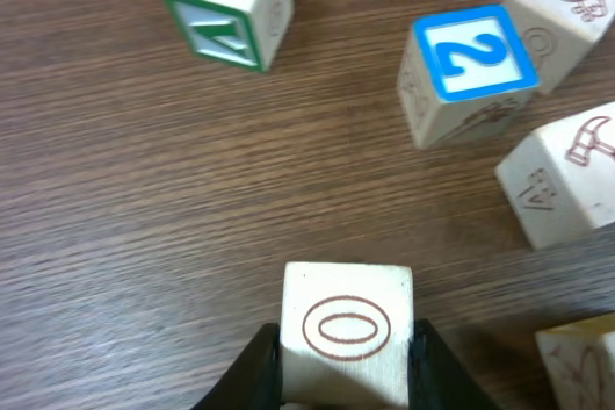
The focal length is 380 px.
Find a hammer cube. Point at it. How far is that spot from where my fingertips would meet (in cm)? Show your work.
Where the fingertips would meet: pixel (342, 343), depth ≈ 9.5 cm
Hammer cube: pixel (586, 173), depth ≈ 9.8 cm
Forward = object depth − fingertip depth = 9.8 − 9.5 = 0.3 cm
Right of the fingertips ≈ 6.4 cm
Down from the fingertips ≈ -4.3 cm
Distance = √(forward² + right² + down²) = √(0.3² + 6.4² + (-4.3)²) = 7.7 cm
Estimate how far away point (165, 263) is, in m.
0.122
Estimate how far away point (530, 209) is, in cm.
11.7
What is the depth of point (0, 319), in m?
0.116
